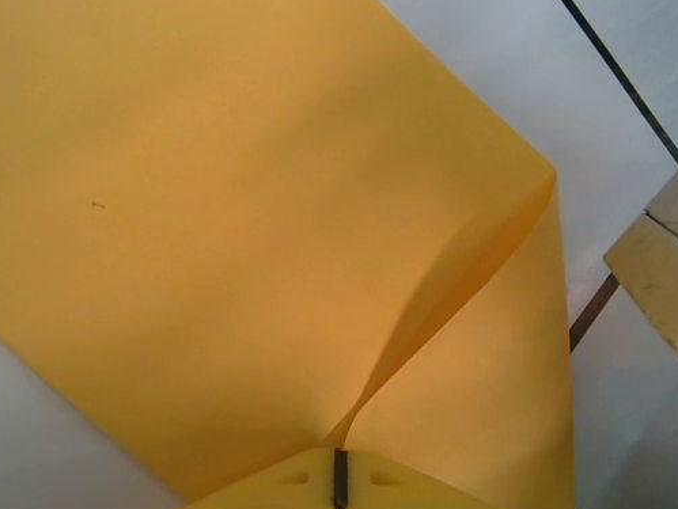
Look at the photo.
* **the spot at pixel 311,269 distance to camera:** 10.1 centimeters
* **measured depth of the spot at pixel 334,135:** 10.8 centimeters
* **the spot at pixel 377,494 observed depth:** 7.3 centimeters
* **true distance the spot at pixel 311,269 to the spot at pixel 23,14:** 6.4 centimeters
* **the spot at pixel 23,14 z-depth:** 8.9 centimeters
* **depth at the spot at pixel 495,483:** 10.5 centimeters
